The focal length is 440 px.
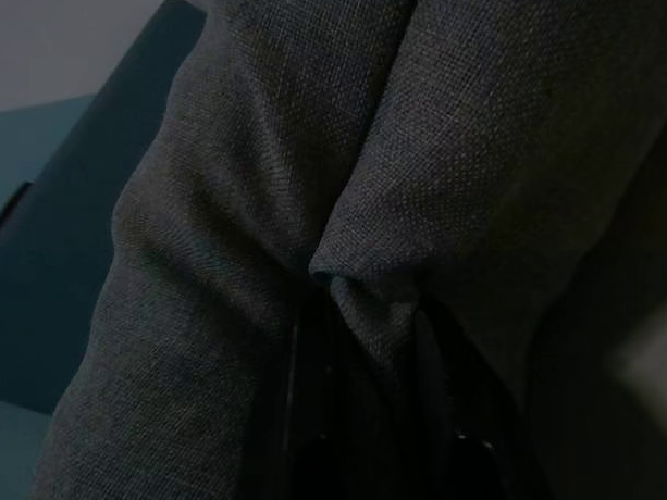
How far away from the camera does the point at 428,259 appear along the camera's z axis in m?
0.081

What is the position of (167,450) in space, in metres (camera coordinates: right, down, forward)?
(-0.032, 0.038, 0.084)

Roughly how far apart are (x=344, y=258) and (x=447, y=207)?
0.070 ft

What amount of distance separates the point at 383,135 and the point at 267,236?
0.112 feet

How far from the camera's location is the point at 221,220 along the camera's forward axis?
95 millimetres

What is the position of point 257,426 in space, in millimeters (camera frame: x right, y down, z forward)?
(-12, 29, 72)

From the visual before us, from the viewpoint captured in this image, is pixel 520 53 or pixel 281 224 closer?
pixel 520 53

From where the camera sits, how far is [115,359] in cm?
9.2

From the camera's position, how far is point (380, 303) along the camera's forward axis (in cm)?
8.6

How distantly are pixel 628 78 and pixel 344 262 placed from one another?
0.059 metres

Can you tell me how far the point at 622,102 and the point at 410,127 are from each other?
0.041m

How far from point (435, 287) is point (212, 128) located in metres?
0.056

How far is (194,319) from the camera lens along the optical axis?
0.305ft

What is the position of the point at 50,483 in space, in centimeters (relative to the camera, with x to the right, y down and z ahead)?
(-5.6, 4.6, 8.8)

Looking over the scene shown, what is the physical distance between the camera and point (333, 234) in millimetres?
85

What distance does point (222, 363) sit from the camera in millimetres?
91

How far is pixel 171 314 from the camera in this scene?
93mm

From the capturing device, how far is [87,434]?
3.48 inches

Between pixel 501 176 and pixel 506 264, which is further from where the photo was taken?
pixel 506 264

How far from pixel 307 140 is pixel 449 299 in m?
0.045

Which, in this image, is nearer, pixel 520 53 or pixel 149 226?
pixel 520 53
